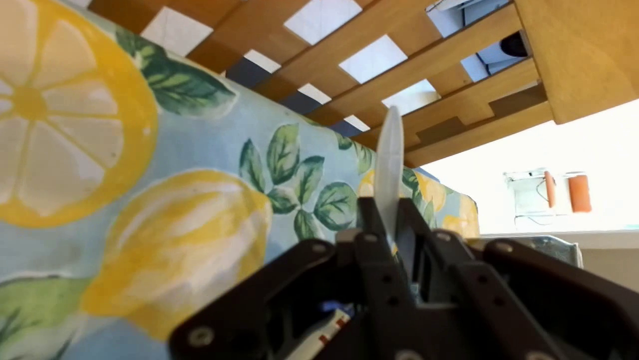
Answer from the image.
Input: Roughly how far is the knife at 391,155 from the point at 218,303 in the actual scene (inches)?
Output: It comes to 4 in.
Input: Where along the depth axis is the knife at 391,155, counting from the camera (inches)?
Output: I'd estimate 6 in.
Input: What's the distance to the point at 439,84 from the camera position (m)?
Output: Approximately 0.28 m.
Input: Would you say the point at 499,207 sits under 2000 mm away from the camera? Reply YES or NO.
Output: NO
